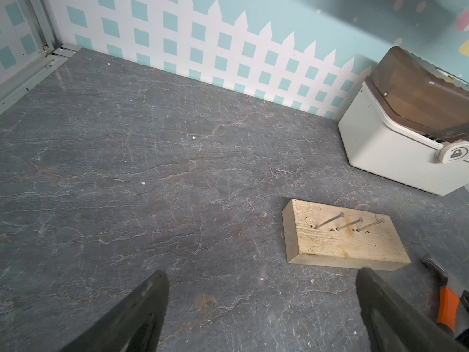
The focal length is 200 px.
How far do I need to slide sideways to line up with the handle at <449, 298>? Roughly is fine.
Maybe 0.31 meters to the right.
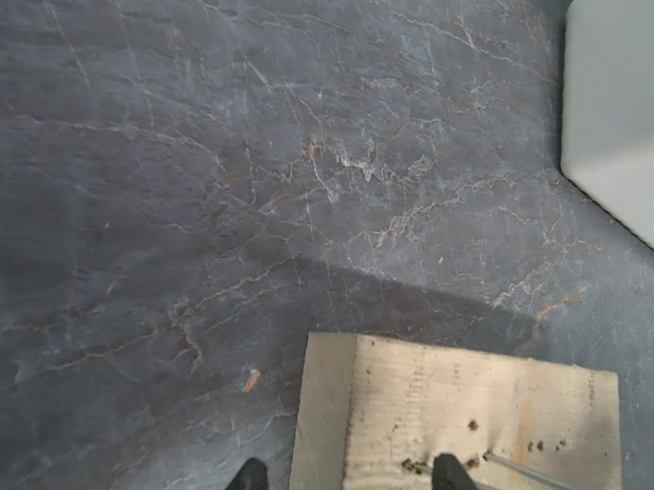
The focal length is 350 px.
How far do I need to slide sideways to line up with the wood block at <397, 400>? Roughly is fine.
Maybe 0.02 meters to the right.
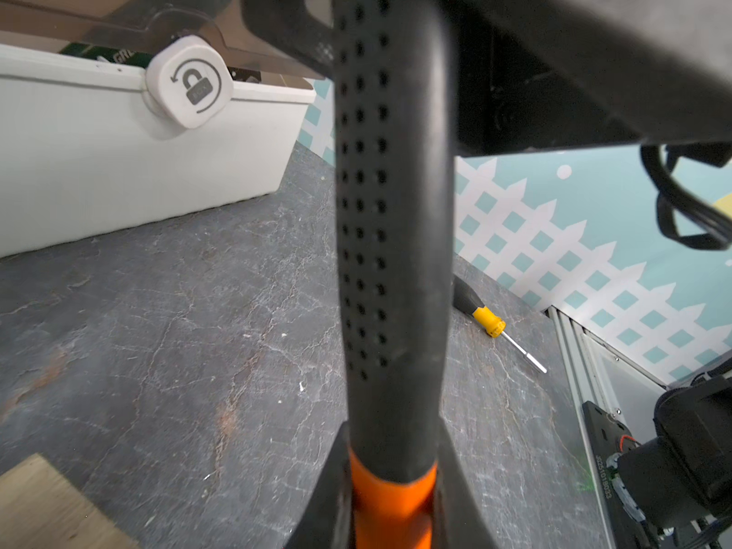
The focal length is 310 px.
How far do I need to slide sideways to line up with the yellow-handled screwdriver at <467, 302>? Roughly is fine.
Maybe 0.11 meters to the right.
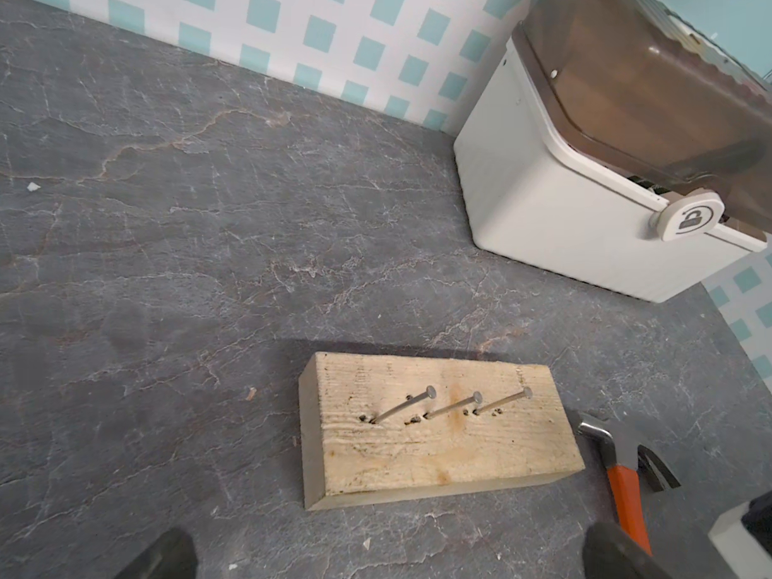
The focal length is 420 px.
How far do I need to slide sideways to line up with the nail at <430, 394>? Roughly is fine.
Maybe 0.03 meters to the right.
